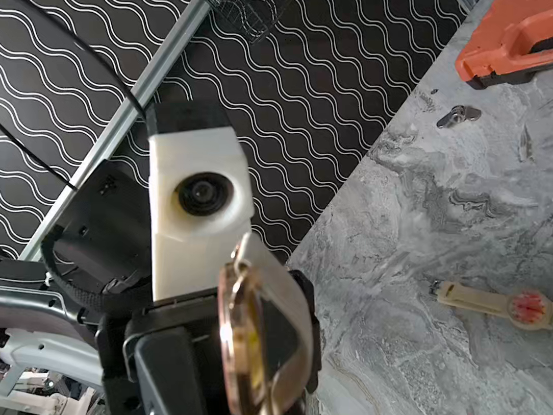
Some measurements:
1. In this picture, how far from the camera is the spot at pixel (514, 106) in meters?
approximately 0.438 meters
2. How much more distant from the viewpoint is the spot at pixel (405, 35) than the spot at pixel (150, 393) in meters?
approximately 0.587 meters
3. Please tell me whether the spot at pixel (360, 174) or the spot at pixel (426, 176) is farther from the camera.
the spot at pixel (360, 174)
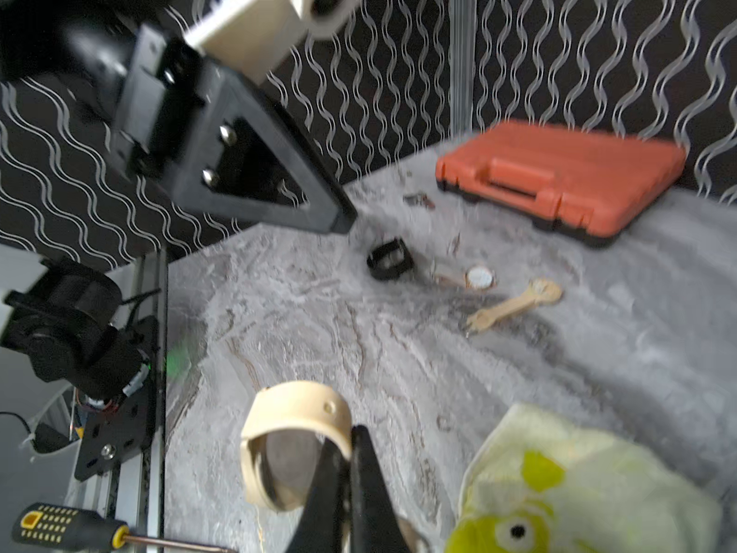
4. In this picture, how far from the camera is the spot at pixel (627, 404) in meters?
approximately 0.275 meters
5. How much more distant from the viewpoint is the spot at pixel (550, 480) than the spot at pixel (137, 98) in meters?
approximately 0.098 meters
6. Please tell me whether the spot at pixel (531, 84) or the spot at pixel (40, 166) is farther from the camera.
the spot at pixel (531, 84)
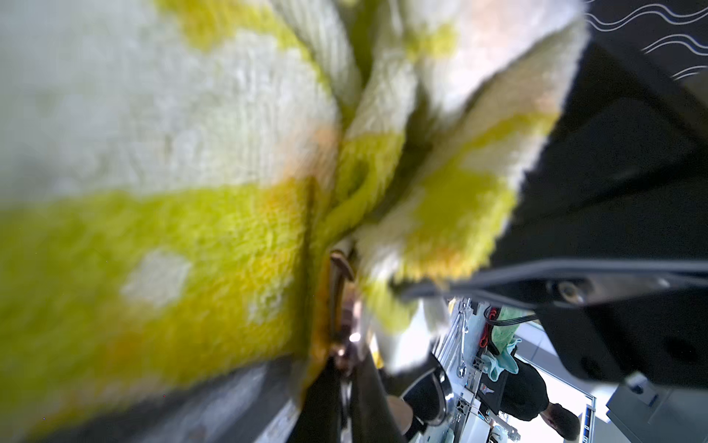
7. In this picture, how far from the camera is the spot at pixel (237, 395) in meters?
approximately 0.064 meters
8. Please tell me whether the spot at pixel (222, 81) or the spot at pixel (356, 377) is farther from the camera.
the spot at pixel (356, 377)
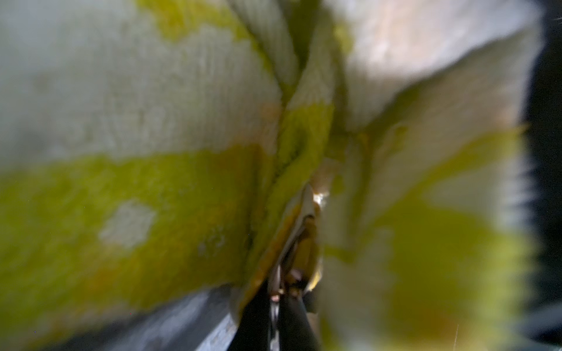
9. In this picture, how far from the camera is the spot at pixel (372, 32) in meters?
approximately 0.047 meters
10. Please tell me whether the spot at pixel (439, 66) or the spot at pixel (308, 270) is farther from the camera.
the spot at pixel (308, 270)
